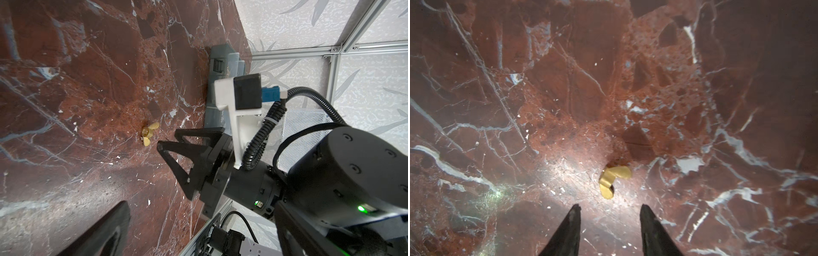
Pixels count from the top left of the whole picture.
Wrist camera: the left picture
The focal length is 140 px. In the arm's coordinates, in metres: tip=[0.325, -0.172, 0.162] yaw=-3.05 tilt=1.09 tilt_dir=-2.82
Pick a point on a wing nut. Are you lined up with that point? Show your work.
Wing nut: pixel (149, 134)
Where the gripper would land if lowered straight down: (88, 158)
Error right in the image ≈ 0.076 m
Error up in the image ≈ 0.008 m
Image right, in the arm's axes = (cos(yaw), sin(yaw)) = (cos(-3.05), sin(-3.05)) = (-0.996, -0.091)
Image up, in the arm's axes = (-sin(yaw), cos(yaw)) = (0.091, -0.996)
Move = error right × image right + error up × image up = 0.076 × (-0.996, -0.091) + 0.008 × (0.091, -0.996) = (-0.075, -0.015) m
Target = tip + move = (0.325, -0.172) + (-0.075, -0.015) = (0.250, -0.187) m
Length of the move = √((-0.075)² + (-0.015)²) = 0.076 m
Lined up (within 0.02 m)? 0.076 ≥ 0.02, so no
